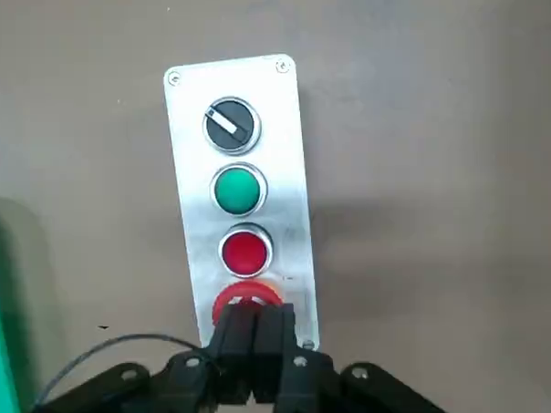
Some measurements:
**Question:** Would you say the spot at (310, 325) is behind the spot at (524, 103), depth-wise, from the camera's view? Yes or no?
**Answer:** no

**Question:** Where along the depth axis is the large red mushroom-shaped stop button near (245, 290), counting from the camera? Tell me briefly.
**Answer:** About 18.2 centimetres from the camera.

**Question:** I want to know how far the button box near (283, 210) is from the camera. Answer in a sentence.
**Answer:** The button box near (283, 210) sits about 19.1 centimetres away.

**Question:** Work out how far the large red mushroom-shaped stop button near (245, 290) is from the spot at (378, 337). Tell me briefly.
**Answer:** Straight line: 14.2 centimetres.

**Question:** what depth is the spot at (60, 90) at
Answer in a sentence.
**Answer:** That's 26.2 centimetres.

**Question:** How far away does the spot at (514, 136) sit from the point where this was shot? Tell me briefly.
**Answer:** Approximately 24.3 centimetres.

**Question:** Depth reading at the spot at (169, 7)? Tell me briefly.
**Answer:** Roughly 24.9 centimetres.

**Question:** Checking: how far is the spot at (467, 403) from my camera right now? Answer in a sentence.
**Answer:** I'd estimate 27.2 centimetres.

